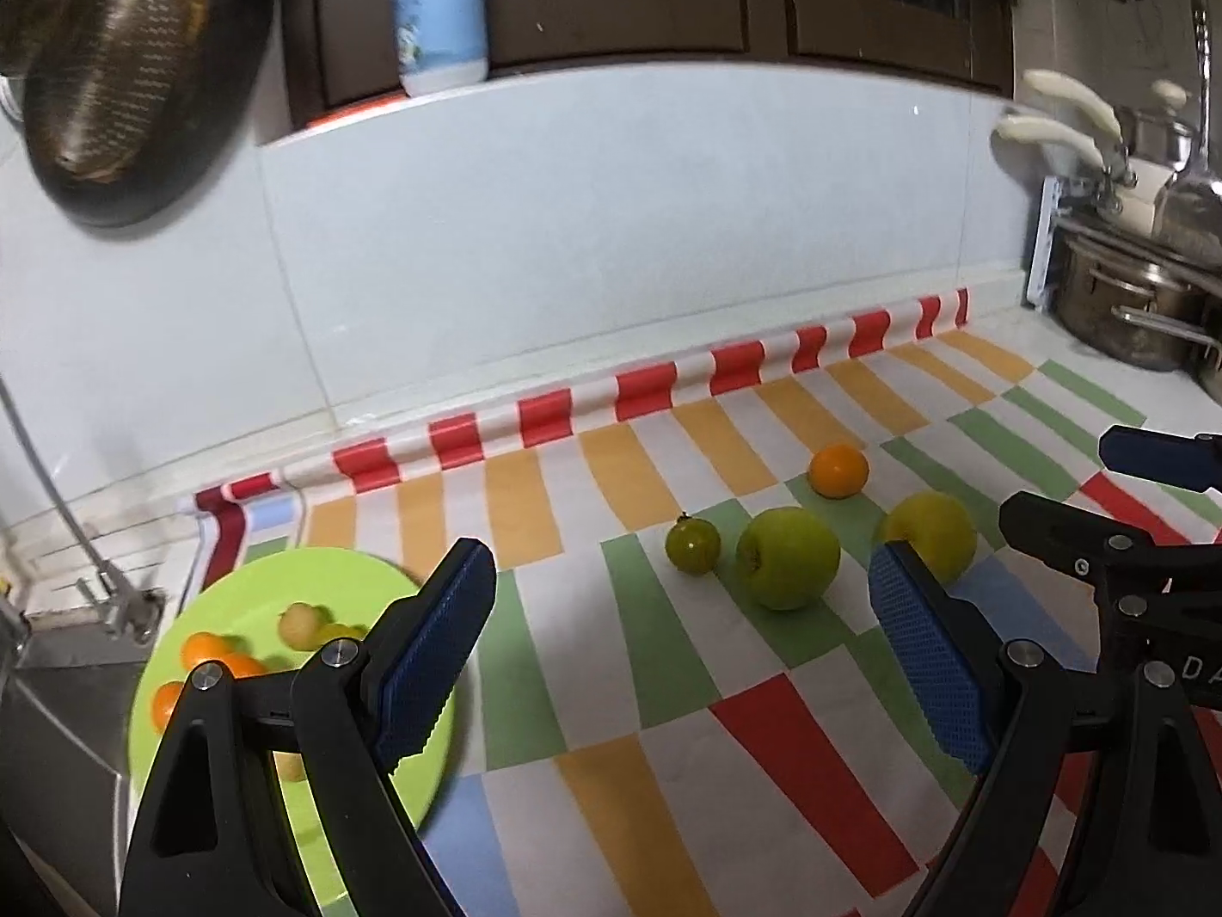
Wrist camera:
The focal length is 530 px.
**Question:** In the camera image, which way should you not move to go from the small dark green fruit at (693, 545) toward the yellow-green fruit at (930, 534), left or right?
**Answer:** Left.

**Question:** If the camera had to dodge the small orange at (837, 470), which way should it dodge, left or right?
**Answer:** Left.

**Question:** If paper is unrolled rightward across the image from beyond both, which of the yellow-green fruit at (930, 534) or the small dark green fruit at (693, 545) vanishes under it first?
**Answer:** The small dark green fruit.

